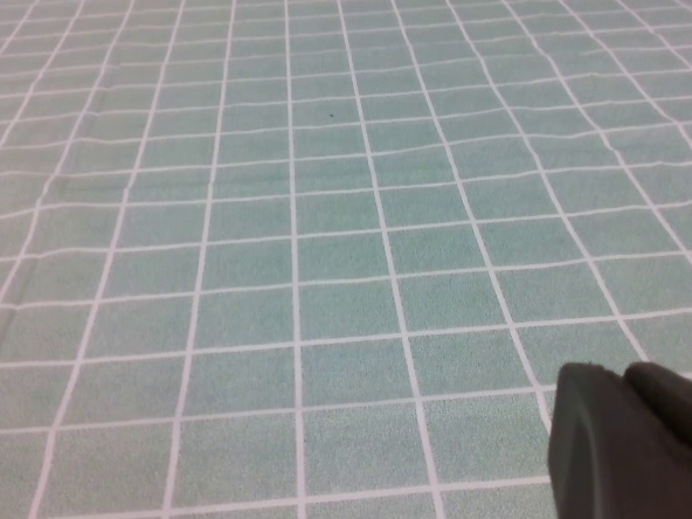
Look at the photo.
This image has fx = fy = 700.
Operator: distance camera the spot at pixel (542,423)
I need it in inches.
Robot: It's roughly 10.9 inches from the lens.
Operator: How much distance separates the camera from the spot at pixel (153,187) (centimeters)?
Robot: The camera is 42.5 centimeters from the spot at pixel (153,187).
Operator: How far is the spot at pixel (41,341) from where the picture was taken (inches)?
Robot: 12.9 inches or so.
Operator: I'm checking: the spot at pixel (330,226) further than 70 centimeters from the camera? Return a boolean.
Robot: False
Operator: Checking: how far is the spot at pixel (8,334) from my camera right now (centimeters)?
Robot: The spot at pixel (8,334) sits about 33.2 centimeters away.
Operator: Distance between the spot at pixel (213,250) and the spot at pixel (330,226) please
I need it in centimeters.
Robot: ~6.4 centimeters
